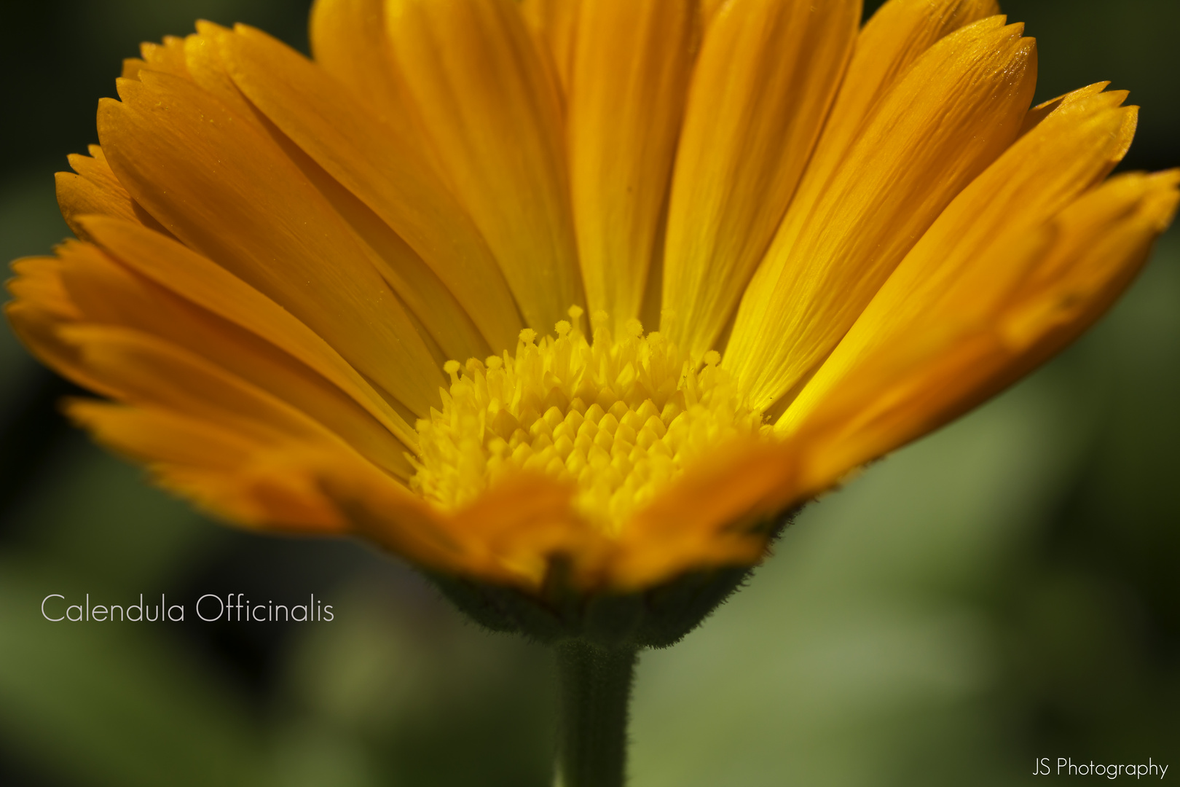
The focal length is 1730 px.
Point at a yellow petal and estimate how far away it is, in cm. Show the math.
Position in the image: (879, 204)
Edges: (741, 385), (1017, 28)
Size in the image = sqrt((1017 - 741)^2 + (385 - 28)^2) = 451 px
Actual size: about 1.9 cm
Depth = focal length * actual size / size in the image = 1730 * 1.9 / 451 = 7.3 cm
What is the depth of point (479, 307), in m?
0.09
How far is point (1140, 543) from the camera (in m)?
0.10
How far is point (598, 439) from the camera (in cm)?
7.8
